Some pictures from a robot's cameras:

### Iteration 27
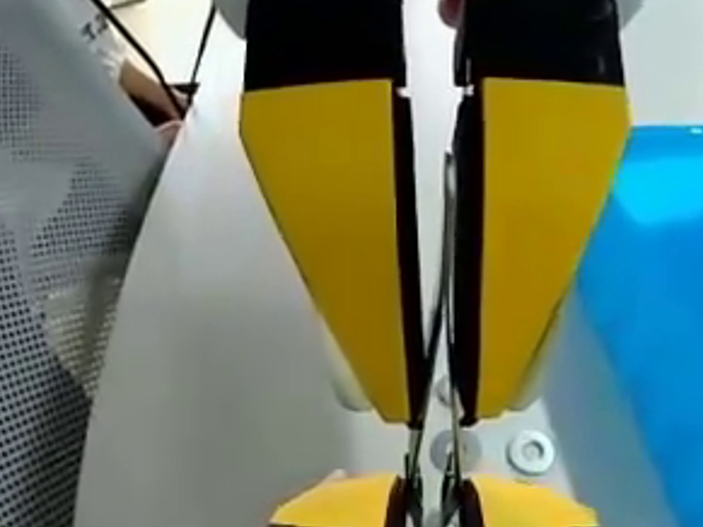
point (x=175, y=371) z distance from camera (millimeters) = 188
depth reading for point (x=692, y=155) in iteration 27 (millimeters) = 180
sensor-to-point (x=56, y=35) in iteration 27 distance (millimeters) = 237

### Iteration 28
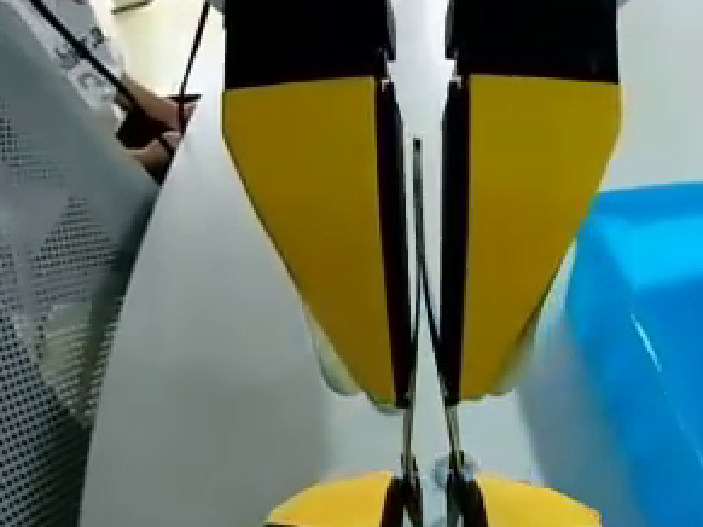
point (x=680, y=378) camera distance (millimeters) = 163
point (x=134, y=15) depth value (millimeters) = 3346
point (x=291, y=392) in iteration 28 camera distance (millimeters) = 189

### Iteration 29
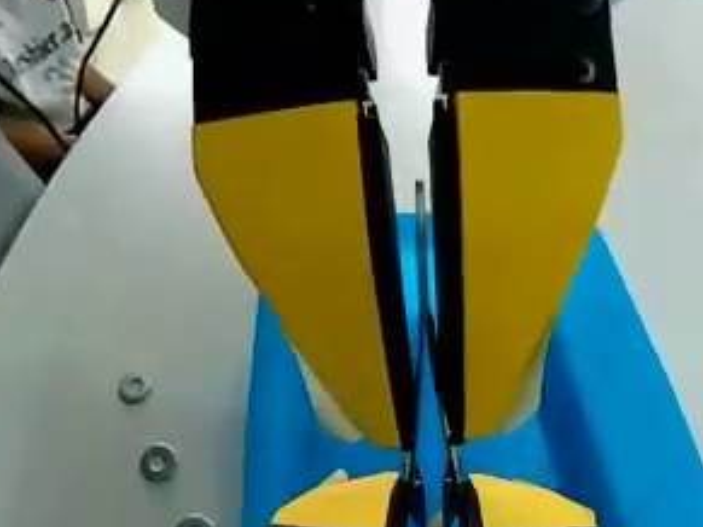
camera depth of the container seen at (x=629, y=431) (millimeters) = 138
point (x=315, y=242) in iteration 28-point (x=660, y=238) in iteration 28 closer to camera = point (x=315, y=242) in iteration 28

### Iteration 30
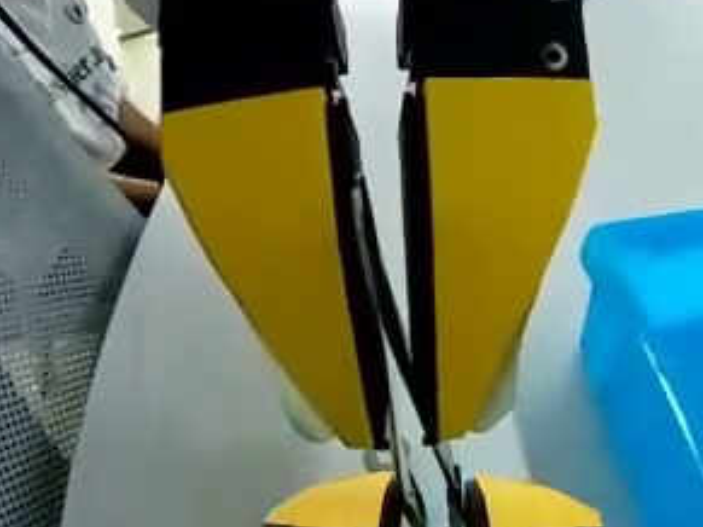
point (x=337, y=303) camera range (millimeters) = 59
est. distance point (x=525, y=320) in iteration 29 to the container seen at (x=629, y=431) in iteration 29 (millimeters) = 111
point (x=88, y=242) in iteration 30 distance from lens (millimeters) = 252

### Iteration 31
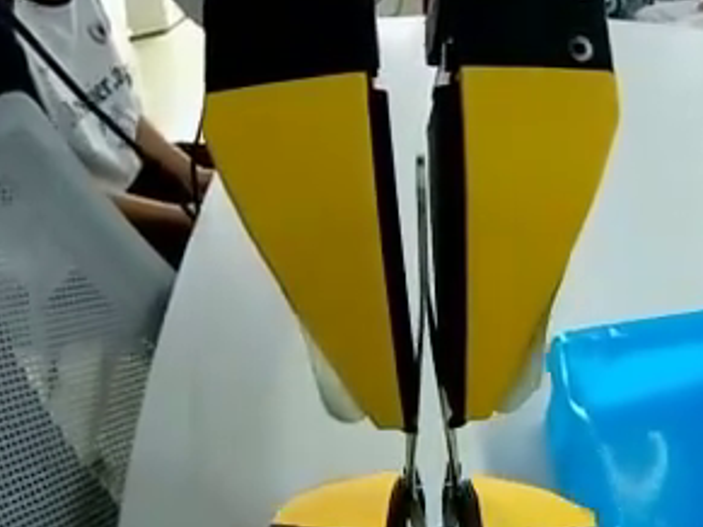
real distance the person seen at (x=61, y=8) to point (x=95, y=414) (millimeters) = 732
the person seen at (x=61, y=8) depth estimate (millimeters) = 668
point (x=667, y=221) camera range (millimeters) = 309
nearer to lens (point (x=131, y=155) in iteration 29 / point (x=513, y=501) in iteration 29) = point (x=513, y=501) in iteration 29
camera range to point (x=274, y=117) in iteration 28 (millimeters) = 62

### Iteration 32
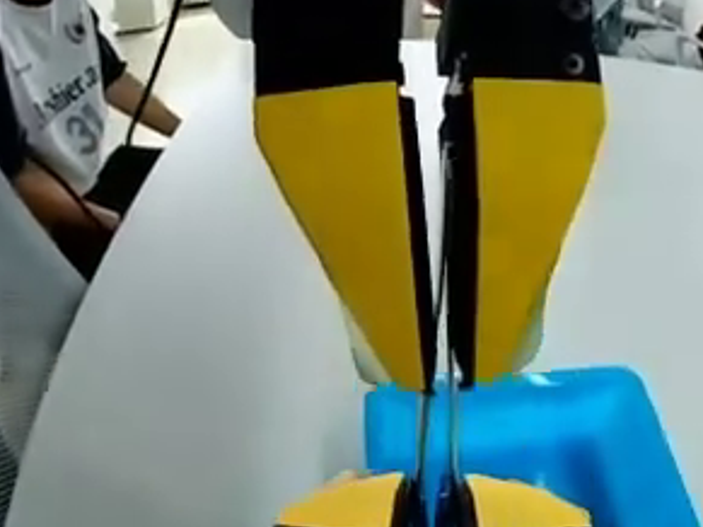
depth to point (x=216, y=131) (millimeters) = 510
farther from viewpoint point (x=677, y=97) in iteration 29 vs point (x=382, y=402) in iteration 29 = point (x=677, y=97) in iteration 29
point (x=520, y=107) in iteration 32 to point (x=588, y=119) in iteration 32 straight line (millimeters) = 10
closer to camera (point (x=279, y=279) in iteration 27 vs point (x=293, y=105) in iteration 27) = point (x=293, y=105) in iteration 27
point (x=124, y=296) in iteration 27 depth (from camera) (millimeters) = 220
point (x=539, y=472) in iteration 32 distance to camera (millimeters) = 217
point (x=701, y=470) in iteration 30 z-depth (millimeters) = 90
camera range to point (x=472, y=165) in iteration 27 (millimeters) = 63
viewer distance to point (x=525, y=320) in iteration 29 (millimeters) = 61
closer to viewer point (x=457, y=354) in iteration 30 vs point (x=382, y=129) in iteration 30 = point (x=457, y=354) in iteration 30
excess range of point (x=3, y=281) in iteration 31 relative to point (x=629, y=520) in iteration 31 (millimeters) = 53
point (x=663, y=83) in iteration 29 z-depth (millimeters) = 369
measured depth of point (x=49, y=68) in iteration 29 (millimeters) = 719
